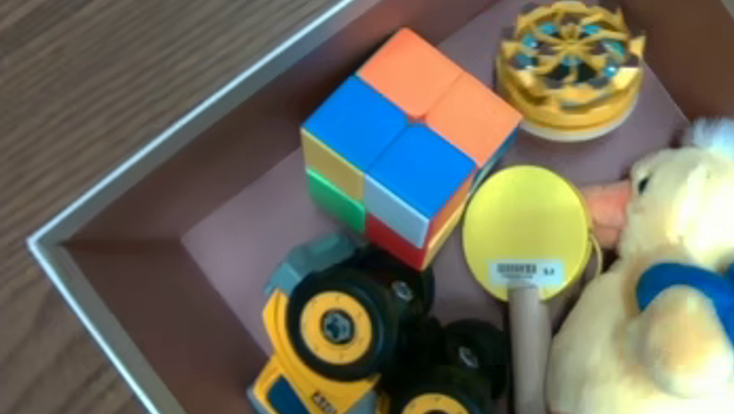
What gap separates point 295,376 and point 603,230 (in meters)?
0.116

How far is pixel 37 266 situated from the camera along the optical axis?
0.295 meters

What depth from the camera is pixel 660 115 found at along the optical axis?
255 millimetres

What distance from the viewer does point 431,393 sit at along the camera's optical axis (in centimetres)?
20.4

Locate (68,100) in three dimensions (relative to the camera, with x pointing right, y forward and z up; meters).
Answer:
(-0.114, 0.295, 0.041)

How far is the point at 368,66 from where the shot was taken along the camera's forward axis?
0.726ft

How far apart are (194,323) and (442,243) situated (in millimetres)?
88

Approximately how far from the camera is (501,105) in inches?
8.69

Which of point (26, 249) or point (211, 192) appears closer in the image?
point (211, 192)

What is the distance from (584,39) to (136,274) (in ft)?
0.546

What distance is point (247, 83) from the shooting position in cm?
19.2

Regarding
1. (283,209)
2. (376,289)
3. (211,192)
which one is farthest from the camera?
(283,209)

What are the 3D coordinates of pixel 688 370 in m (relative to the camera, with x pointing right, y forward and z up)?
(0.090, 0.179, -0.046)

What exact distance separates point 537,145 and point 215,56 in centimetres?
13.1

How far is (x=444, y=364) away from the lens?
0.214 meters

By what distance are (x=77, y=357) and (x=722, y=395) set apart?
0.241 meters

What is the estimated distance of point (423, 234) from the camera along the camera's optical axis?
214mm

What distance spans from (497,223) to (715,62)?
90mm

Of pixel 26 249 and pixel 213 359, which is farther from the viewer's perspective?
pixel 26 249

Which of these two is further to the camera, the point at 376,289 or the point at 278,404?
the point at 278,404

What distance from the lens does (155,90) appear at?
0.289 meters

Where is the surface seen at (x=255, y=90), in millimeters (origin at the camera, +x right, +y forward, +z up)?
(-29, 194, 31)

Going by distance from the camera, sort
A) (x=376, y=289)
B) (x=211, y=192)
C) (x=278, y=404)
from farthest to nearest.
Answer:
(x=211, y=192) > (x=278, y=404) > (x=376, y=289)
